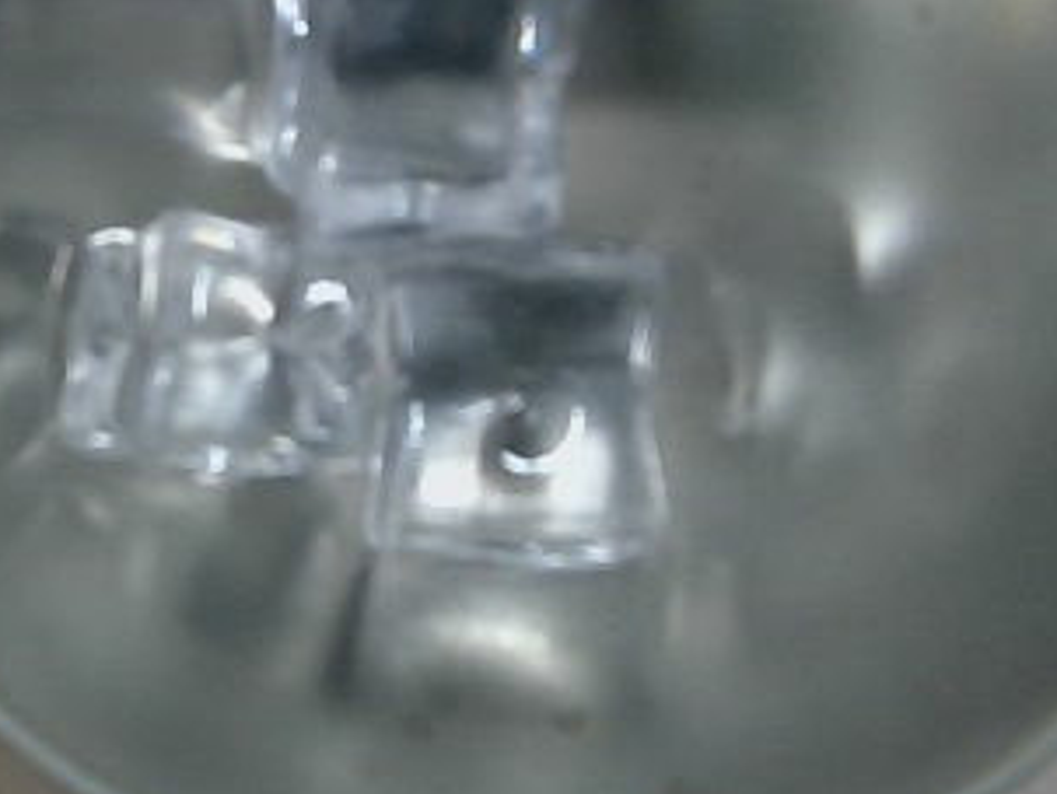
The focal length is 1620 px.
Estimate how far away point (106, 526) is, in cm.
10.0
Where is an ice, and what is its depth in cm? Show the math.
Location: (512, 445)
Edge pixels: (374, 397), (650, 408)
Apparent size = sqrt((650 - 374)**2 + (408 - 397)**2) = 276 px
Real size ~ 1.8 cm
Distance = focal length * real size / apparent size = 1620 * 1.8 / 276 = 10.6 cm
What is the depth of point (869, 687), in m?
0.091
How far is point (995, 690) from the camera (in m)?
0.090
